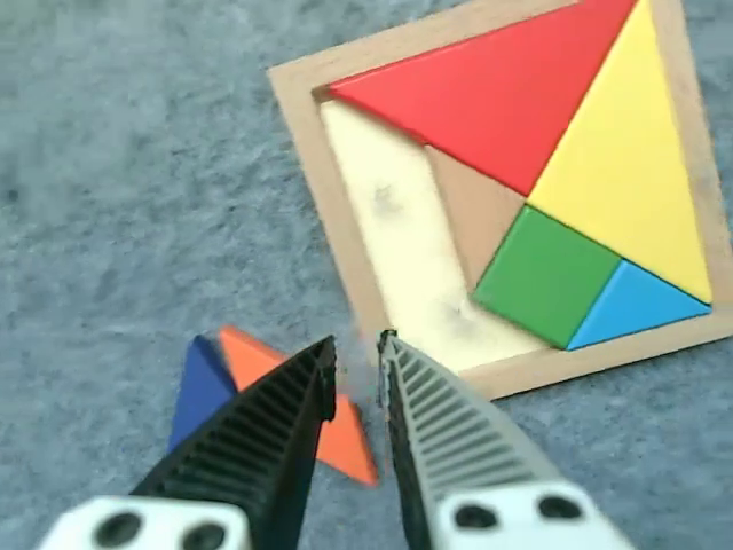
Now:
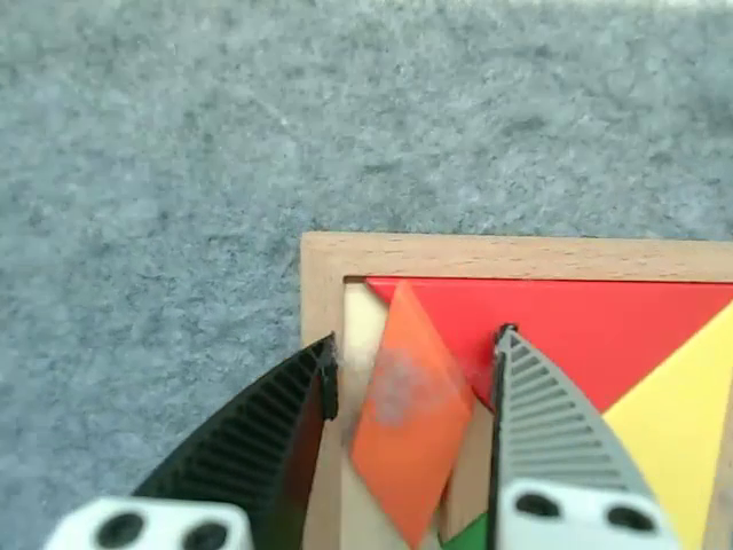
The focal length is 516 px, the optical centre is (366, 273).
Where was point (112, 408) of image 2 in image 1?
[188, 261]
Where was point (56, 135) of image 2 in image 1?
[82, 69]
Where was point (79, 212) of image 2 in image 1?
[115, 120]
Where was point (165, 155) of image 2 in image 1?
[157, 55]
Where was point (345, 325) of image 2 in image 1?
[330, 139]
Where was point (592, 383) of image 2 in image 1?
[539, 111]
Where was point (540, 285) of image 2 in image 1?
[465, 45]
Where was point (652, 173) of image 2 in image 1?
out of view
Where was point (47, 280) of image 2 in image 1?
[112, 178]
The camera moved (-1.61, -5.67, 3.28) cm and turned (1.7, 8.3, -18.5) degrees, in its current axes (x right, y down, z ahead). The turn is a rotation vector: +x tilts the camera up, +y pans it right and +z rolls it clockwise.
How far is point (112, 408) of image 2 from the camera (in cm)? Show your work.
Match in image 1: (188, 261)
Lens distortion: small
With the camera's turn undone = (188, 261) rotated by (-1.7, -8.3, 18.5) degrees = (113, 204)
Disparity in y = 204 - 408 = -204 px
Pixels from centre = 204 - 273 = -69 px
Depth = (focal length · move down - pixels from centre · move ahead) / disparity = (516 · (-5.67) - (-69) · 3.28) / (-204) = (-2925.72 - (-226.32)) / (-204) = -2699.4 / (-204) = 13.2 cm
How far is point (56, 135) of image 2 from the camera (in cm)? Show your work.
Match in image 1: (82, 69)
Lens distortion: small
With the camera's turn undone = (82, 69) rotated by (-1.7, -8.3, 18.5) degrees = (68, -27)
Disparity in y = -27 - 135 = -162 px
Pixels from centre = -27 - 273 = -300 px
Depth = (focal length · move down - pixels from centre · move ahead) / disparity = (516 · (-5.67) - (-300) · 3.28) / (-162) = (-2925.72 - (-984)) / (-162) = -1941.72 / (-162) = 12.0 cm
